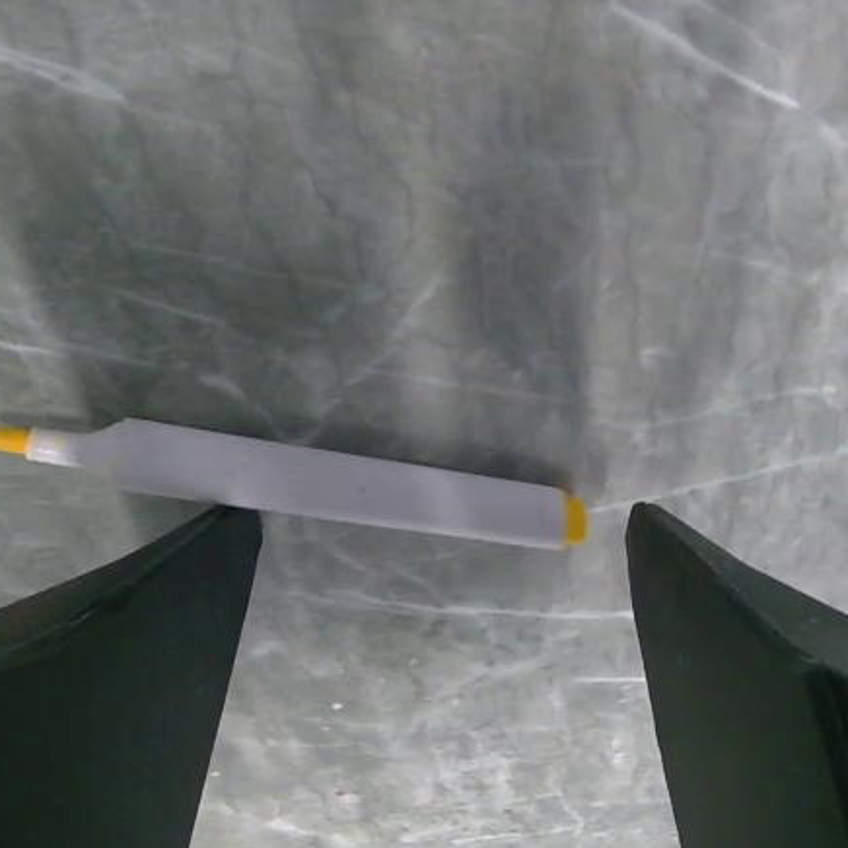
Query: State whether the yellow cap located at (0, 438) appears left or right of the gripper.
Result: left
